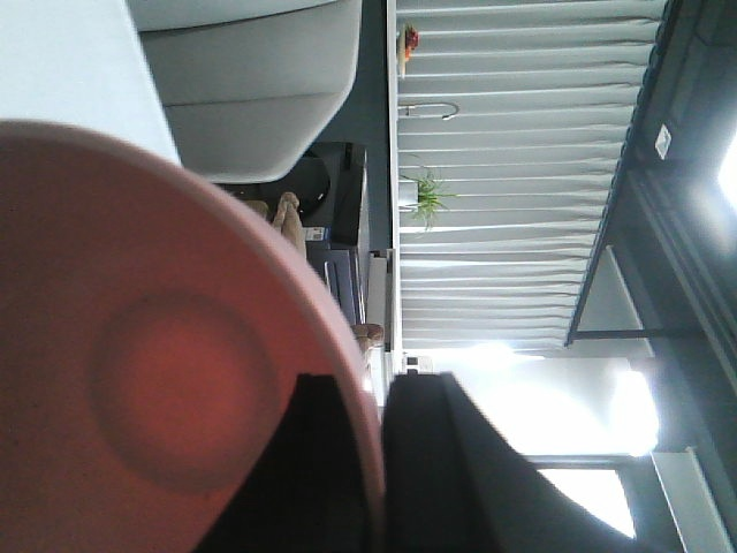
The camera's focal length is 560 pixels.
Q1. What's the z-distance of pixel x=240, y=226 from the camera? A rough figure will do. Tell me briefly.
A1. It's about 4 in away.

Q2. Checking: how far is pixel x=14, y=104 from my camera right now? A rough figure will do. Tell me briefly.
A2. Around 14 in.

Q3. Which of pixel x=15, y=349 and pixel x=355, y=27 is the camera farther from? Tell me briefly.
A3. That would be pixel x=355, y=27.

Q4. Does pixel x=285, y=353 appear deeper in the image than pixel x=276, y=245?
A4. yes

